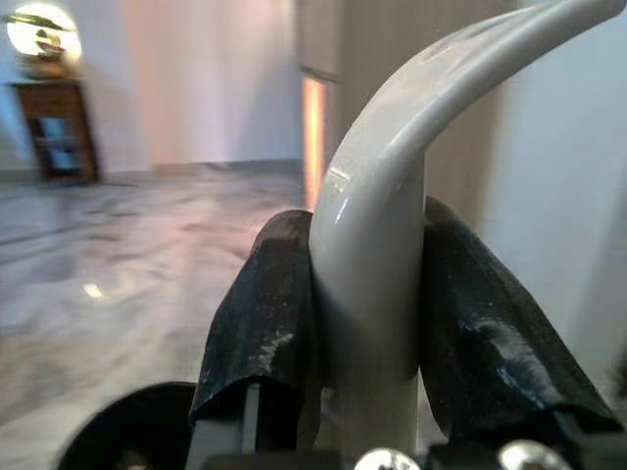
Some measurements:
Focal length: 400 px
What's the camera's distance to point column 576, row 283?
Approximately 89.2cm
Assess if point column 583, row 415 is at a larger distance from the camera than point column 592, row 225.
No
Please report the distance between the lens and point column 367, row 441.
Approximately 8.2cm
